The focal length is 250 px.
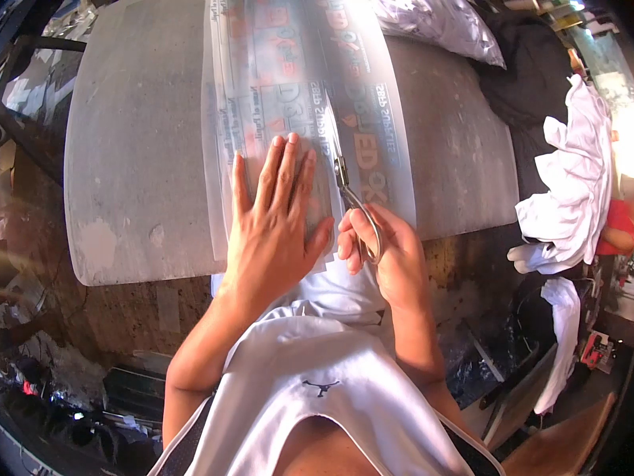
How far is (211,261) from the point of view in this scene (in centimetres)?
28.4

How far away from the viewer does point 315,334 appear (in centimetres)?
43.2

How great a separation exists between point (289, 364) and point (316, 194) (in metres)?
0.265

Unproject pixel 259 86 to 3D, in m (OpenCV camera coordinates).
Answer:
(-0.072, -0.198, 0.270)

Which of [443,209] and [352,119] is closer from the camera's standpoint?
[352,119]

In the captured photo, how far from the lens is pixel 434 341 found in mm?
303

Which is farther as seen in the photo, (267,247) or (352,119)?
(352,119)

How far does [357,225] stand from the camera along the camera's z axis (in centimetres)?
25.4

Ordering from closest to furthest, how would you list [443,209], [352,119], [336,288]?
[352,119]
[443,209]
[336,288]

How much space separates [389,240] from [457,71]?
397 mm

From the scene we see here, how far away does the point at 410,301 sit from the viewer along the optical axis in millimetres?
253

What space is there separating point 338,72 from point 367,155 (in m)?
0.130

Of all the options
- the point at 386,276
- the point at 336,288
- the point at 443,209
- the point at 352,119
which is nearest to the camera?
the point at 386,276

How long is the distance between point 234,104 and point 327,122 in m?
0.122

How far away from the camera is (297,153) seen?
28.9 centimetres

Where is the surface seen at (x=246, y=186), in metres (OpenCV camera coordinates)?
(-0.083, -0.061, 0.276)

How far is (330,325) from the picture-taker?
43.6 cm

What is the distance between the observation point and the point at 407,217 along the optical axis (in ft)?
1.068

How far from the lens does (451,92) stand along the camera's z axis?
34.0 cm

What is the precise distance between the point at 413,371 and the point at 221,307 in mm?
315

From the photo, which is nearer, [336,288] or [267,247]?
[267,247]

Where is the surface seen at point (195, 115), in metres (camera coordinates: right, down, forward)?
(-0.153, -0.155, 0.255)

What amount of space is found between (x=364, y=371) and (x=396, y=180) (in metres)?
0.284
